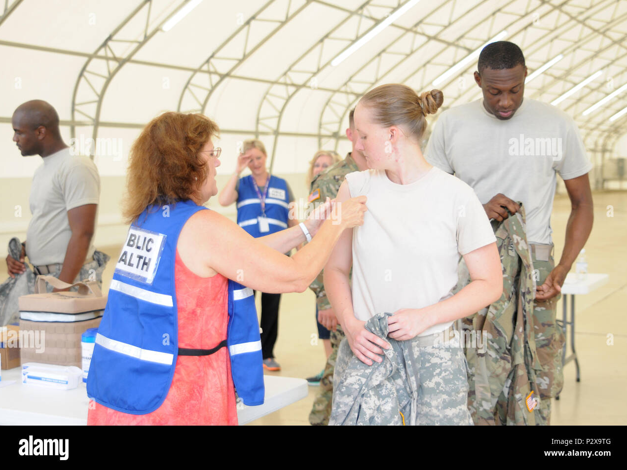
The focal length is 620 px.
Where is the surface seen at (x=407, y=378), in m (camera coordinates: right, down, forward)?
(0.27, 0.41, 1.79)

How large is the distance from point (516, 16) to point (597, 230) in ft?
22.5

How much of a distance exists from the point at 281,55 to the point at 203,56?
216 cm

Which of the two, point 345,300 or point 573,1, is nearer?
point 345,300

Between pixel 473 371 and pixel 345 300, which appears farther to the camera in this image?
pixel 473 371

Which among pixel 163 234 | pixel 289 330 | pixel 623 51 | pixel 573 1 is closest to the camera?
pixel 163 234

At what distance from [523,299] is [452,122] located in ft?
2.57

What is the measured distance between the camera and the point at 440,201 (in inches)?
71.8

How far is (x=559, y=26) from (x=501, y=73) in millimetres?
18790

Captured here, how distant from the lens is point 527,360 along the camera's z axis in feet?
7.82

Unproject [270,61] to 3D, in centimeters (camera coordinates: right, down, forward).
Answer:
(-97, -393, 1403)

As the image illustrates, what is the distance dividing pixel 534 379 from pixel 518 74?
1.17 m

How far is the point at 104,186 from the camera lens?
13.7 metres

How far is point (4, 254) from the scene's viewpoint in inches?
446

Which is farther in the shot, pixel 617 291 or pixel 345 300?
pixel 617 291

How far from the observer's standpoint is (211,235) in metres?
1.64

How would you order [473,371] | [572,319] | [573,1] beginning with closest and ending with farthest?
[473,371] → [572,319] → [573,1]

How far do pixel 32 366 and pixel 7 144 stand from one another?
9651mm

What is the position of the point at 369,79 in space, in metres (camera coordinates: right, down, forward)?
(1.59, -4.38, 17.42)

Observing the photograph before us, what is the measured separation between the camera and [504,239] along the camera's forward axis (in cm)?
238

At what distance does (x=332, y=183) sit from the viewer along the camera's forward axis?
318 centimetres

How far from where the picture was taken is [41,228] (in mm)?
3302

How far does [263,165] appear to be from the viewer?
210 inches
